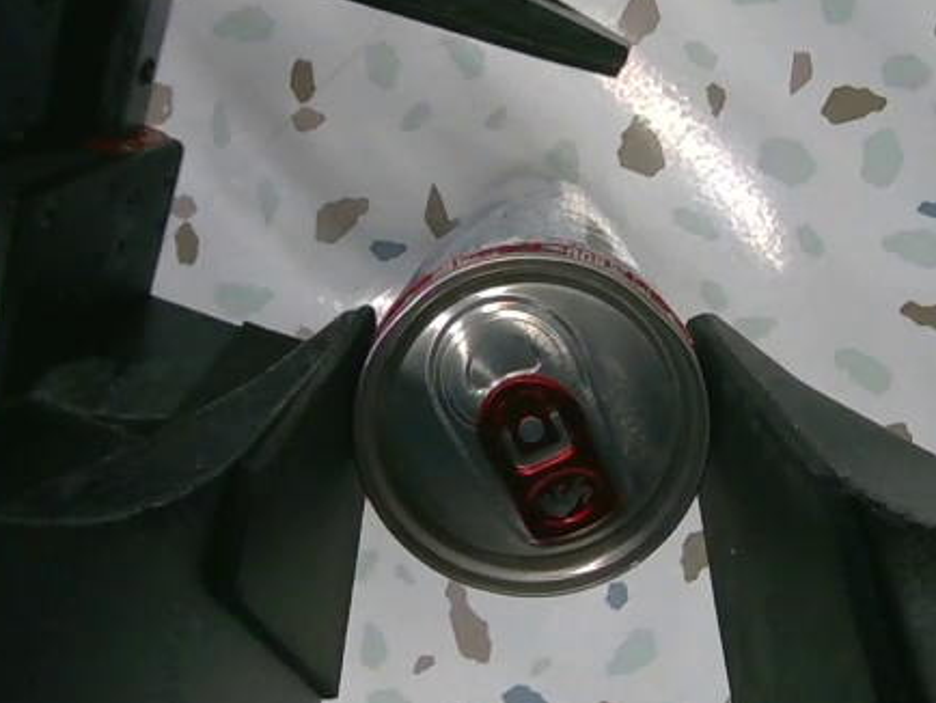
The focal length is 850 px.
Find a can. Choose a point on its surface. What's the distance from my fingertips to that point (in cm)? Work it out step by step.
Where the fingertips would meet: pixel (533, 333), depth ≈ 14.9 cm
Can: pixel (535, 423), depth ≈ 11.9 cm
Forward = object depth − fingertip depth = 11.9 − 14.9 = -3.0 cm
Right of the fingertips ≈ 0.1 cm
Down from the fingertips ≈ 0.9 cm
Distance = √(forward² + right² + down²) = √((-3.0)² + 0.1² + 0.9²) = 3.1 cm
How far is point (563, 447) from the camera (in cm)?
11.8
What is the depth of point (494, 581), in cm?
12.3
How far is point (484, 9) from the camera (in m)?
0.134
